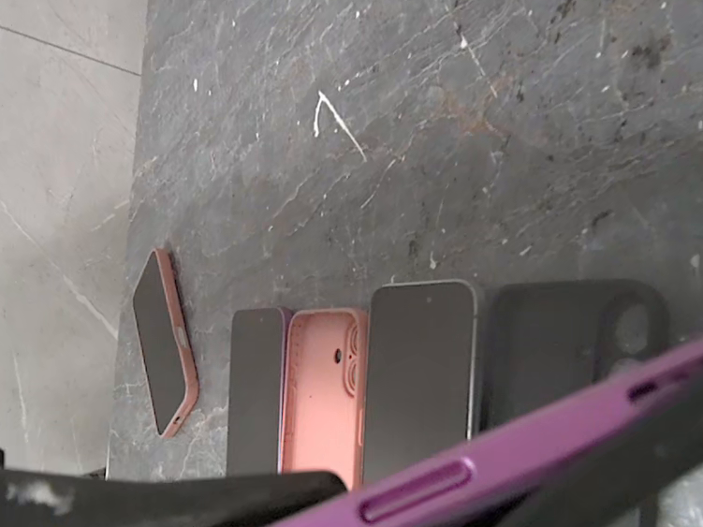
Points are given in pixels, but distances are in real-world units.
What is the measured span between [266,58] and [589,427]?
416 millimetres

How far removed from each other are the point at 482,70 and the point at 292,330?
17.4cm

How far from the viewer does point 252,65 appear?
479 mm

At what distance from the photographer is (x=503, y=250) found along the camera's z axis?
269 mm

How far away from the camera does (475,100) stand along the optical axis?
0.295 metres

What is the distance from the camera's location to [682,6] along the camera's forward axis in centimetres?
22.4

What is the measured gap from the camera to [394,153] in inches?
13.18

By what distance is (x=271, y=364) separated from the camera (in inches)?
15.31

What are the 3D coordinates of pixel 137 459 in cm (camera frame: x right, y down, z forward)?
(-20.6, 17.7, 58.3)

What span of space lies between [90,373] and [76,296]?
0.085 meters

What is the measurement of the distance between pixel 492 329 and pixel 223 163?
0.989 feet

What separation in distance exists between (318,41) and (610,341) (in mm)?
269

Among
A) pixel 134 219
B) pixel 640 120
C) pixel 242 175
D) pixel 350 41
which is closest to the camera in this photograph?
pixel 640 120

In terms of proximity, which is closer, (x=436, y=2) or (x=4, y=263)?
(x=436, y=2)

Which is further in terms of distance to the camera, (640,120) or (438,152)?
(438,152)

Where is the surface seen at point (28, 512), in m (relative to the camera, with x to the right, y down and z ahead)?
(-0.052, 0.038, 0.097)

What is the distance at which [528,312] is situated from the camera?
0.813 ft

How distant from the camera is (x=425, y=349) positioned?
283 mm

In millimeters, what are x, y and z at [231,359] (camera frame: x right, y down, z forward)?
(-83, 65, 430)

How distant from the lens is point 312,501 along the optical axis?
106 millimetres

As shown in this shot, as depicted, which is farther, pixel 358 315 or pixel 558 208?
pixel 358 315

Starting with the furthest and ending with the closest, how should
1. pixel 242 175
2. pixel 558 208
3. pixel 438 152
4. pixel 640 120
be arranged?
pixel 242 175 → pixel 438 152 → pixel 558 208 → pixel 640 120

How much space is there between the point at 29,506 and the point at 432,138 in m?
0.252
